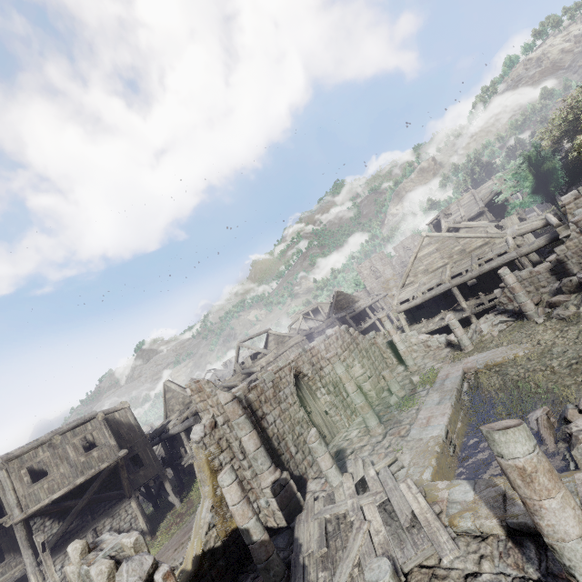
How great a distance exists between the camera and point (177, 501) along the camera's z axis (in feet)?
66.8

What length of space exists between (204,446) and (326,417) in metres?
6.94

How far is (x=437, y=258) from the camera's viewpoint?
22.9 meters

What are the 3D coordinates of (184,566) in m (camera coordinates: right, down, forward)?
(-3.18, 8.20, 8.65)

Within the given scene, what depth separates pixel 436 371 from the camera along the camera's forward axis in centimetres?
1634

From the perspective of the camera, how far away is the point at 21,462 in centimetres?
1513

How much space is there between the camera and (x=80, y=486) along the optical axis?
17.6 m

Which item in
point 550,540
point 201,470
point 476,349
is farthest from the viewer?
point 476,349

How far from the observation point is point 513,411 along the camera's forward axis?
9.78 metres

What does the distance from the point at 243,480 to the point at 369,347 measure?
13.0 metres

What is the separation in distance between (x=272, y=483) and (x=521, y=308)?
14.2 metres

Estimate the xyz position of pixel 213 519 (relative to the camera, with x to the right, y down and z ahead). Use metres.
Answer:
(-2.49, 7.33, 9.32)

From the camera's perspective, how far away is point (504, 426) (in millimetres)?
3611

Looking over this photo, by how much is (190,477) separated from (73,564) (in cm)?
2238

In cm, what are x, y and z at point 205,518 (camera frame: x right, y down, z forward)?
(-277, 734, 938)

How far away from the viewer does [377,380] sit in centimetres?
1950

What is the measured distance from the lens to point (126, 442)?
2017cm

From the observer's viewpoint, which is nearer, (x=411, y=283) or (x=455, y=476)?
(x=455, y=476)

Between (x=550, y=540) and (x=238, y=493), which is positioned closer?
(x=550, y=540)

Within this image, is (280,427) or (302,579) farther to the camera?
(280,427)

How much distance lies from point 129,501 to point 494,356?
22796mm

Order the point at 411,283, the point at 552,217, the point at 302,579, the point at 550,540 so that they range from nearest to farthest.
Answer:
1. the point at 550,540
2. the point at 302,579
3. the point at 552,217
4. the point at 411,283

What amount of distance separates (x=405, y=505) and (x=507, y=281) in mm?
12225
